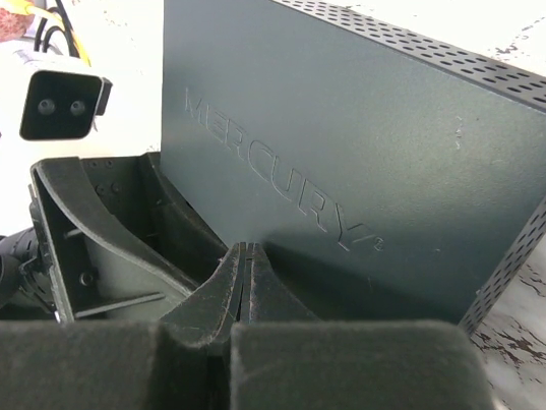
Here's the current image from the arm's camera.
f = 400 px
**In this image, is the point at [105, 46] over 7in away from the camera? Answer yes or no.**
Yes

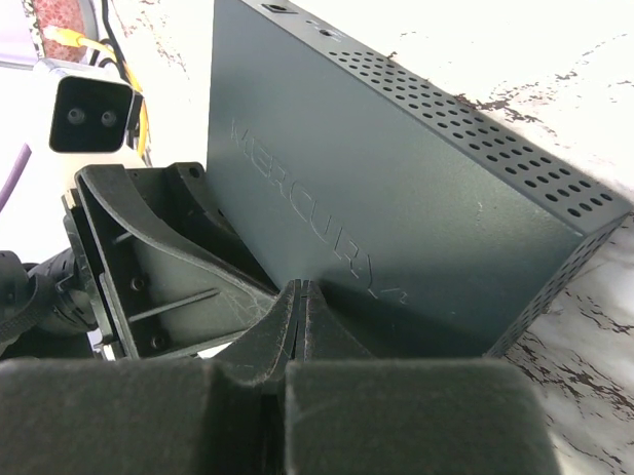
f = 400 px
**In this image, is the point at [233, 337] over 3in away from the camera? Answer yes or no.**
Yes

